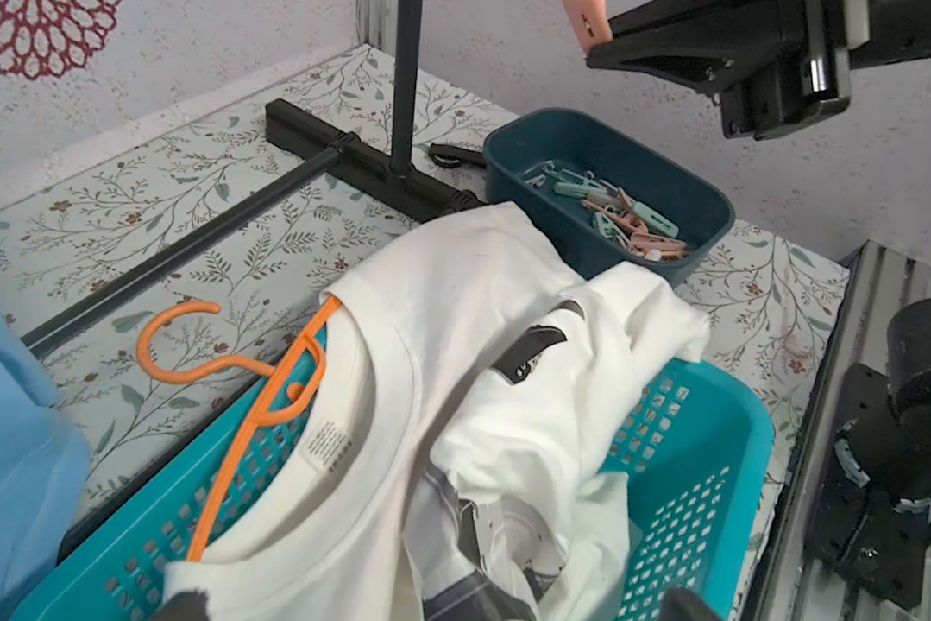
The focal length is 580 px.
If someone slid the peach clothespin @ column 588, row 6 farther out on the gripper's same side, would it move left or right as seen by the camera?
right
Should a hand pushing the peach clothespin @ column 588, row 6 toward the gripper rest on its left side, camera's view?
no
